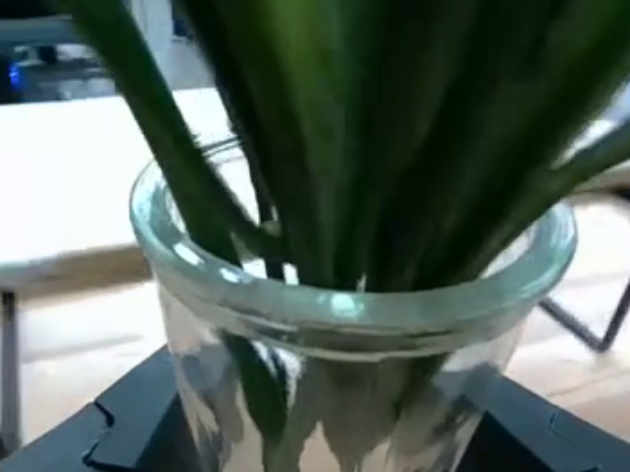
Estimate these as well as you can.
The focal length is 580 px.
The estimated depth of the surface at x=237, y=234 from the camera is 6.8 centimetres.
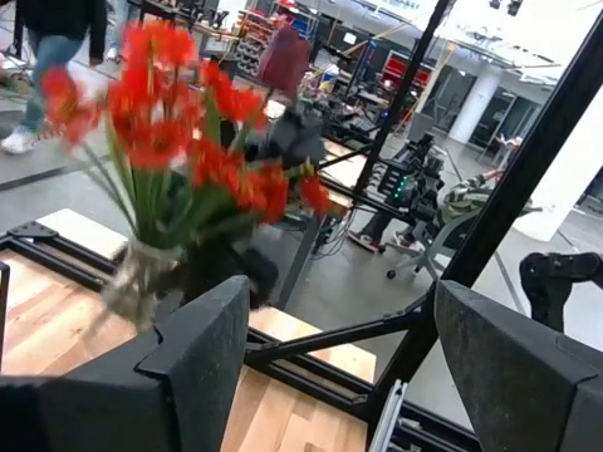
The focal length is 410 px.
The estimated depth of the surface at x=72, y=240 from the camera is 82.6 centimetres.
